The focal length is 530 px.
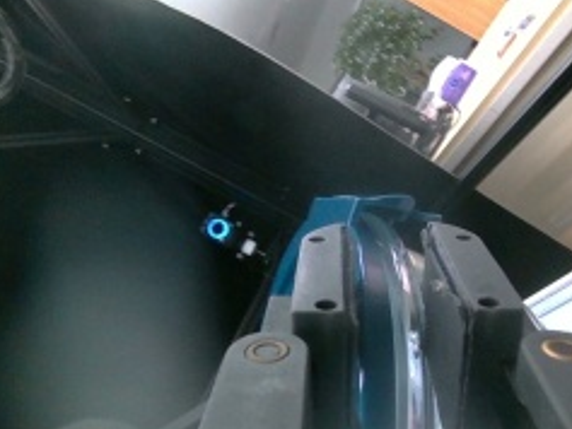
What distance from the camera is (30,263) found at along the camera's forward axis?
4.573ft

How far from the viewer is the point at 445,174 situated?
1.320m

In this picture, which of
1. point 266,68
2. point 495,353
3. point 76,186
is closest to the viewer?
point 495,353

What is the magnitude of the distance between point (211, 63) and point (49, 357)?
0.828 meters

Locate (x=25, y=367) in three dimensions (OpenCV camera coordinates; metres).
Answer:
(-0.606, 0.362, 1.284)

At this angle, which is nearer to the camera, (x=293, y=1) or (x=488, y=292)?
(x=488, y=292)

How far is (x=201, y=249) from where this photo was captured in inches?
60.94

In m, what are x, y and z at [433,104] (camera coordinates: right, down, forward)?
(0.542, -0.400, 1.889)

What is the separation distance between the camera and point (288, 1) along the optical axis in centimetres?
440.0

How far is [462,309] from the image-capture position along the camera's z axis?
8.1 cm

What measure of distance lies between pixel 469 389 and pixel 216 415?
0.138 feet

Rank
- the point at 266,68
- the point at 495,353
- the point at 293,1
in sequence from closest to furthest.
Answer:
1. the point at 495,353
2. the point at 266,68
3. the point at 293,1

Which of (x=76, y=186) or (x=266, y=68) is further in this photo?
(x=76, y=186)

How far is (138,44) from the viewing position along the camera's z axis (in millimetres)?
1433

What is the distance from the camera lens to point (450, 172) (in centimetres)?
131.4

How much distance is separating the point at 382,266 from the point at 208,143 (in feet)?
4.773

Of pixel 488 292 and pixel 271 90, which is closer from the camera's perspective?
pixel 488 292

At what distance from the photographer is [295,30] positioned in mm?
4355

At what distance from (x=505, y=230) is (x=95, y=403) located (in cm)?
116.1

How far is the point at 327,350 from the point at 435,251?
1.40 inches

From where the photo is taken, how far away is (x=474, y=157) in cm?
119.3

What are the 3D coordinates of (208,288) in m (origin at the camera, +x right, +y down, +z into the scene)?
(-0.212, 0.210, 1.505)
